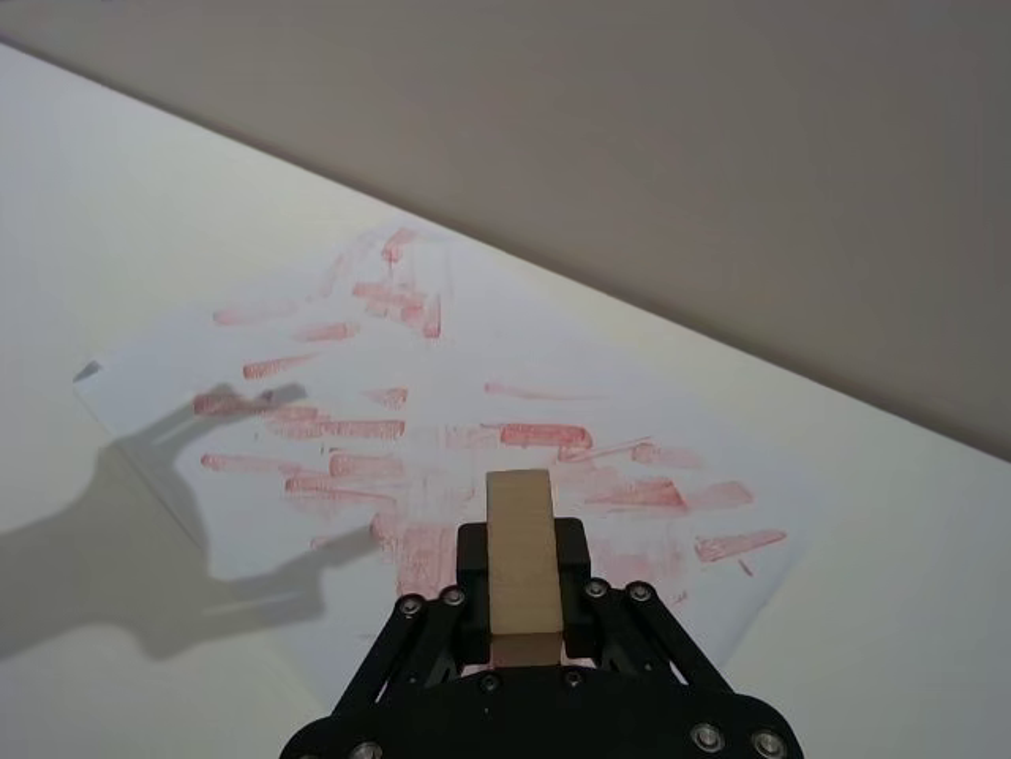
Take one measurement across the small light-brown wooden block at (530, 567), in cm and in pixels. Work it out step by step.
True size ≈ 1.6 cm
Endpoints: (490, 569), (556, 566)
Size in pixels = sqrt((556 - 490)^2 + (569 - 566)^2) = 66 px
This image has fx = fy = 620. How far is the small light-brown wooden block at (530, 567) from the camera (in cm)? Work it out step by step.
Distance from the camera = focal length * true size / size in pixels = 620 * 1.6 / 66 = 15.0 cm
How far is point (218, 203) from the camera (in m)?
0.40
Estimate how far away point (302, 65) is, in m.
0.39
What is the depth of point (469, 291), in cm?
35.6
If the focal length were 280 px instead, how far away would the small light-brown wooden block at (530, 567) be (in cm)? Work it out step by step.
Distance from the camera = focal length * true size / size in pixels = 280 * 1.6 / 66 = 6.8 cm
